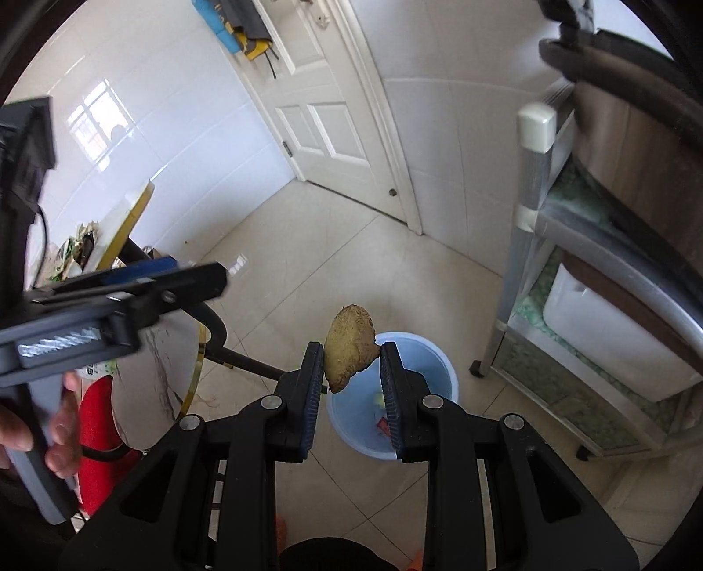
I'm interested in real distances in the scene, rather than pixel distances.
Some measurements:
The spot at pixel (556, 289) lies at a distance from the spot at pixel (380, 237) of about 76.8 centimeters.
Weighing the spot at pixel (295, 127) against the spot at pixel (556, 289) for camera distance, the nearer is the spot at pixel (556, 289).
As the crow flies, the spot at pixel (413, 439) to the spot at pixel (436, 203) is 79.3 centimeters.
Given the spot at pixel (541, 145) and the spot at pixel (436, 203), the farther one from the lens is the spot at pixel (436, 203).
Measured from the camera, the spot at pixel (380, 237) is 100.5 centimeters away.
